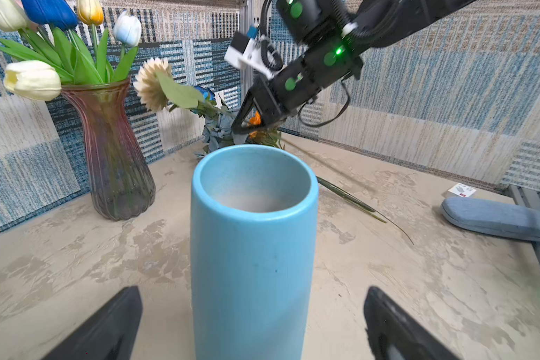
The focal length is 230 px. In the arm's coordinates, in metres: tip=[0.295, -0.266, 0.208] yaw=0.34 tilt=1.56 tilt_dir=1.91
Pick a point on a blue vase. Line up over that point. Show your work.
Blue vase: pixel (255, 234)
Where the gripper would land: below the picture
Gap right in the picture ≈ 0.003 m
Gap up in the picture ≈ 0.020 m
Picture right, in the arm's axes = (cos(yaw), sin(yaw)) = (cos(0.34), sin(0.34)) = (0.943, 0.333)
Picture up, in the arm's axes = (-sin(yaw), cos(yaw)) = (-0.333, 0.943)
Move = gap right · picture right + gap up · picture up = 0.003 · (0.943, 0.333) + 0.020 · (-0.333, 0.943) = (-0.004, 0.020) m
New position = tip + move = (0.295, -0.266) + (-0.004, 0.020) = (0.291, -0.246) m
Length of the move = √((-0.004)² + 0.020²) = 0.02040 m
Lined up already (within 0.02 m)? 0.02040 ≥ 0.02, so no
